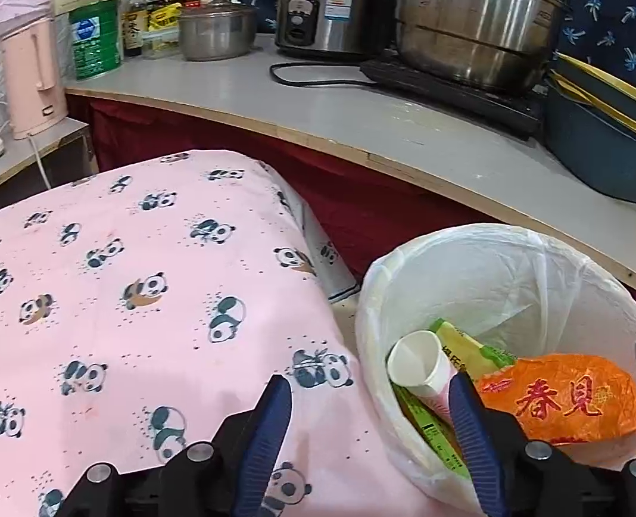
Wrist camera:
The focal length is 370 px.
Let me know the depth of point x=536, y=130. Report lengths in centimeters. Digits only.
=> 41.1
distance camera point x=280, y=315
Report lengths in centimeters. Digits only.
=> 22.5
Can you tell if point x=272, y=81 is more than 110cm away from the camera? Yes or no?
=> No
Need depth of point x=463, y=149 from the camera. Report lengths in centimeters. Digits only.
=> 38.2
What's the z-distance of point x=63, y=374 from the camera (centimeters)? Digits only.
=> 18.7
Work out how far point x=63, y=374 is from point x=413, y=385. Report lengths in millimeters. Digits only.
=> 247
